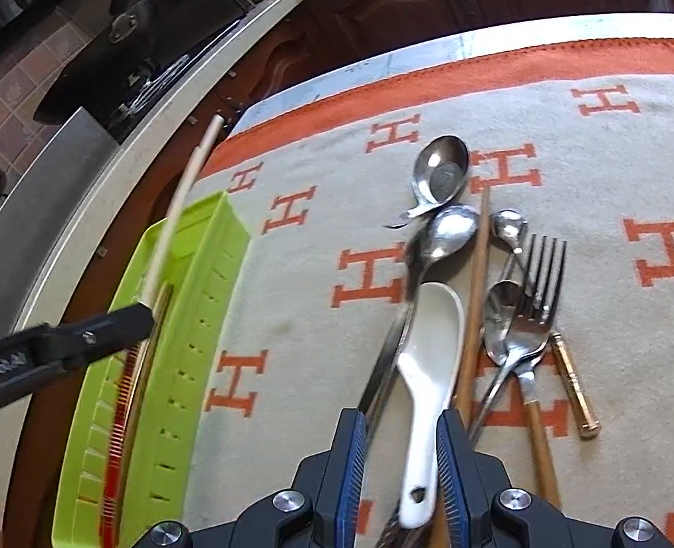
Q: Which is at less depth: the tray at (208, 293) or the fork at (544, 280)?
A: It looks like the fork is nearer.
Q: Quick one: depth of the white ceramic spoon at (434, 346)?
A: It's roughly 7.6 in from the lens.
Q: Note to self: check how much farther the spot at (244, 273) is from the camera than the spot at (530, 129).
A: It's 2.6 in deeper.
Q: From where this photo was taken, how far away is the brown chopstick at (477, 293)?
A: Roughly 7.5 in from the viewpoint.
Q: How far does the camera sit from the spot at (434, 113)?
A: 12.8 in, roughly.
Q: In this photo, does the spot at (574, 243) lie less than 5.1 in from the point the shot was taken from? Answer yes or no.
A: No
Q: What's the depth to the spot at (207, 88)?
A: About 22.1 in from the camera.
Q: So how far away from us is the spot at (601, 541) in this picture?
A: Somewhere near 2.2 in.
